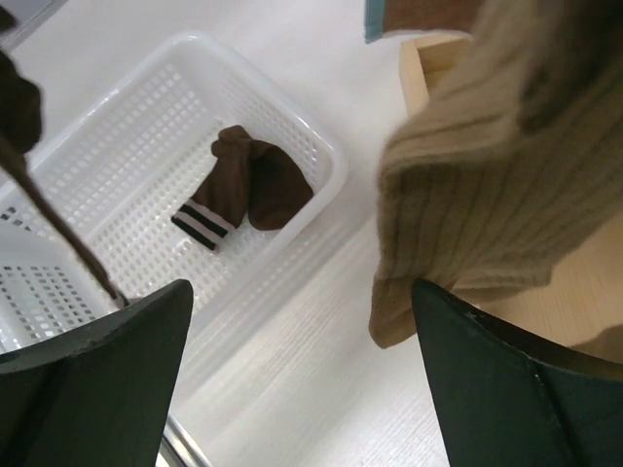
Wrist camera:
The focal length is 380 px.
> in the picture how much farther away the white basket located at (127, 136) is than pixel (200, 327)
11.3 centimeters.
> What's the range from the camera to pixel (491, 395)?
8.6 centimeters.
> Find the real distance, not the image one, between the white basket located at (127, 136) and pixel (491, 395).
46.2 centimeters.
